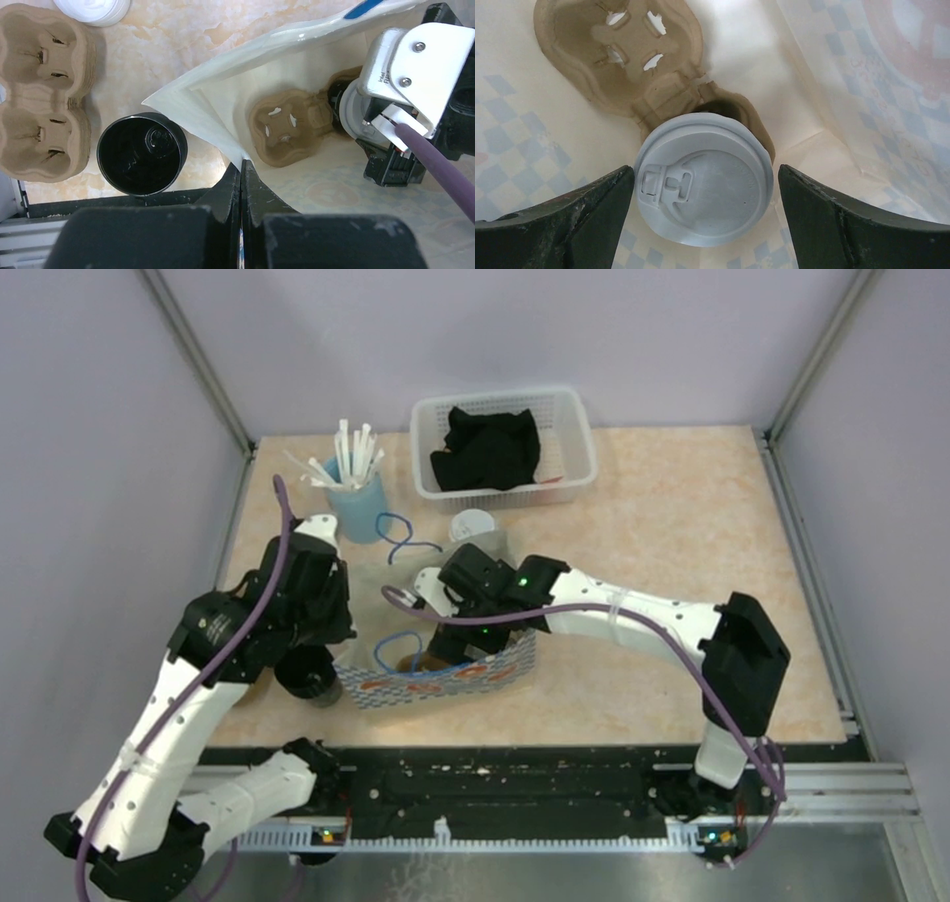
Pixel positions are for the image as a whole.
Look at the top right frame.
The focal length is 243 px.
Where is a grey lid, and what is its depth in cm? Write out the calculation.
Position in the image: (703, 178)
Edge pixels: (635, 179), (773, 179)
Size in pixels = 773 - 635 = 138 px
Physical size ~ 8.1 cm
Distance = focal length * physical size / size in pixels = 243 * 8.1 / 138 = 14.3 cm
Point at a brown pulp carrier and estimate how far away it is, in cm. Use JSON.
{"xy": [615, 55], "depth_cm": 21.6}
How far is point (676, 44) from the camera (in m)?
0.213
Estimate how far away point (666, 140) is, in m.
0.133
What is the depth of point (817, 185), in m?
0.105
